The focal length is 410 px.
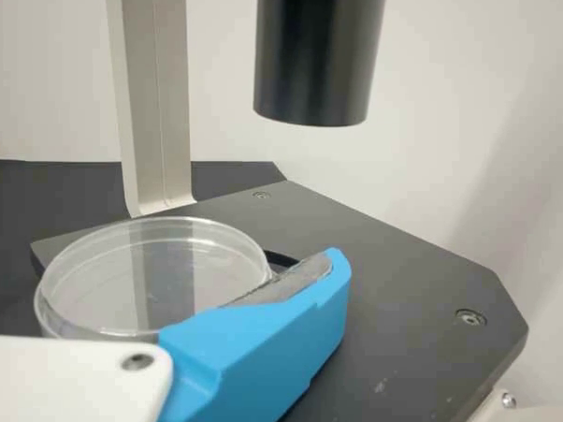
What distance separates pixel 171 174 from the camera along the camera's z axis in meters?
0.27

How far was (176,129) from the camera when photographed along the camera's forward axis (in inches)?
10.13

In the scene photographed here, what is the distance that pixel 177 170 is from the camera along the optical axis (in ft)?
0.88

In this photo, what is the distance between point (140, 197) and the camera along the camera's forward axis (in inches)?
10.20

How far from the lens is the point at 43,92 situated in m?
0.69

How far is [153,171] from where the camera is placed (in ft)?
0.85

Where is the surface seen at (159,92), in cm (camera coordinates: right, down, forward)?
(-7.1, -7.0, 24.1)

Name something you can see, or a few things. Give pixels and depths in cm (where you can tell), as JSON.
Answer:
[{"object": "black condenser", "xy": [315, 54], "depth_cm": 12.6}, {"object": "petri dish", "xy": [148, 274]}]

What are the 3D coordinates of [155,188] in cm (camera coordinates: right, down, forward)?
(-8.1, -1.4, 26.4)

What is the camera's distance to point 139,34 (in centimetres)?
22.3

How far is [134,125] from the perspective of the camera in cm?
23.9
